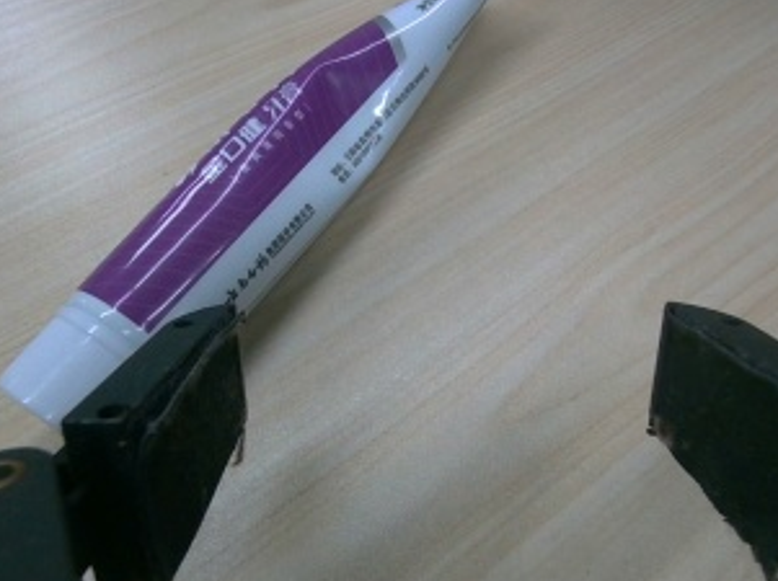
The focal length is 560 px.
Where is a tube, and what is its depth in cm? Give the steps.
Position in the image: (213, 246)
Opposite edges: (210, 150), (306, 244)
Apparent size = √((306 - 210)² + (244 - 150)²) = 134 px
Physical size ≈ 3.1 cm
Distance = focal length · physical size / apparent size = 560 · 3.1 / 134 = 13.0 cm
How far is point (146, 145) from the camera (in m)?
0.17
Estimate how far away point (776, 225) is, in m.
0.16
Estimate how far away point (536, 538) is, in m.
0.12
